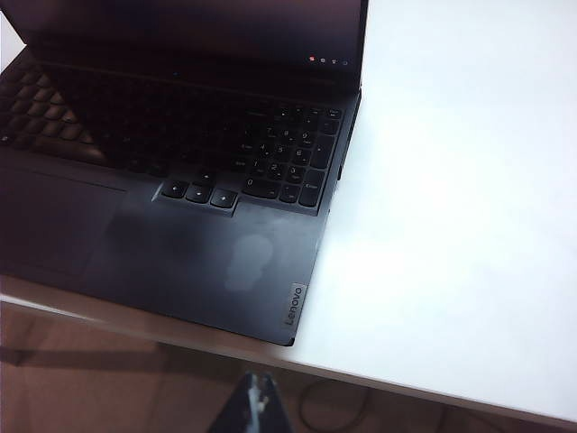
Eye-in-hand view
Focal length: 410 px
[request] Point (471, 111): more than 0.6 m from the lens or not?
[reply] No.
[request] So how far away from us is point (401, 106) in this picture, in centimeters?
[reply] Around 38.8 cm.
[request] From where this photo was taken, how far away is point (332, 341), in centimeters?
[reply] Around 27.5 cm.
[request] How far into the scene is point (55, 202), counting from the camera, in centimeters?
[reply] Around 32.2 cm.
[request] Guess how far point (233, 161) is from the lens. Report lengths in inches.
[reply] Around 13.2 in.
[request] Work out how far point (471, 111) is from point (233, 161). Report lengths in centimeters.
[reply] Around 22.4 cm.
